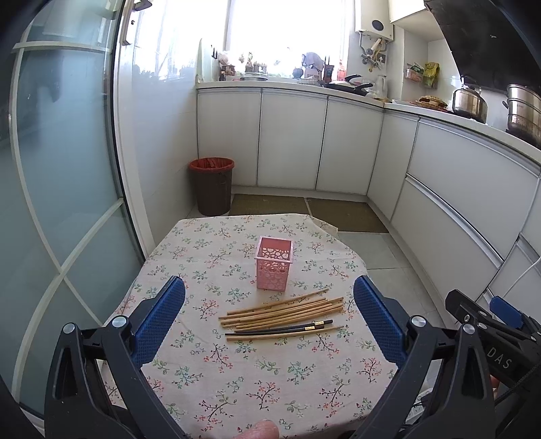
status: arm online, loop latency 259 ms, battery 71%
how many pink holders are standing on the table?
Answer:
just one
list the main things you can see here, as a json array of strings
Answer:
["table with floral cloth", "pink holder", "chopsticks", "trash bin", "metal pots", "white cabinets", "water heater", "glass sliding door", "black gripper"]
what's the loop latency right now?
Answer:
259 ms
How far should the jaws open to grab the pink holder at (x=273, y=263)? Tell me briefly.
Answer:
Around 6.9 centimeters, I'd say.
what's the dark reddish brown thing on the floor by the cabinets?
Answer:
a trash bin
